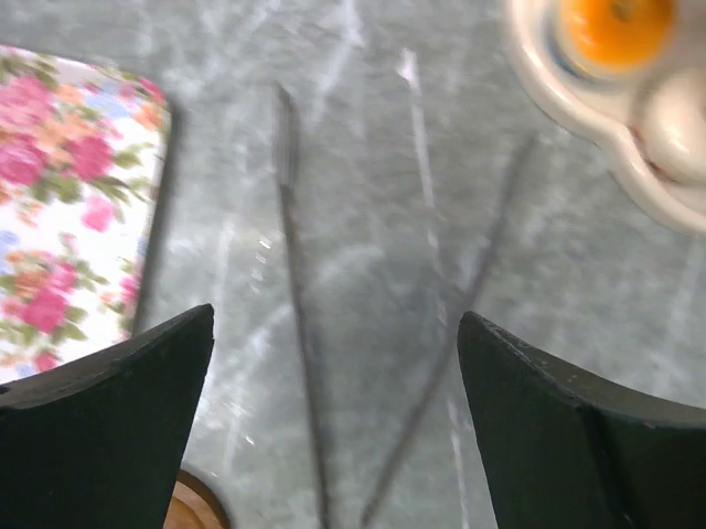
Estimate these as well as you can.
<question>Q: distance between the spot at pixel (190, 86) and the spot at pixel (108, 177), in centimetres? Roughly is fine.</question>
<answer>The distance of the spot at pixel (190, 86) from the spot at pixel (108, 177) is about 7 centimetres.</answer>
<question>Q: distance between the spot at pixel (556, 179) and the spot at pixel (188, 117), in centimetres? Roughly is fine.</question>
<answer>The distance of the spot at pixel (556, 179) from the spot at pixel (188, 117) is about 23 centimetres.</answer>
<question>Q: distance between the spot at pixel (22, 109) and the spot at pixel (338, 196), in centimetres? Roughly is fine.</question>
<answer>The distance of the spot at pixel (22, 109) from the spot at pixel (338, 196) is about 19 centimetres.</answer>
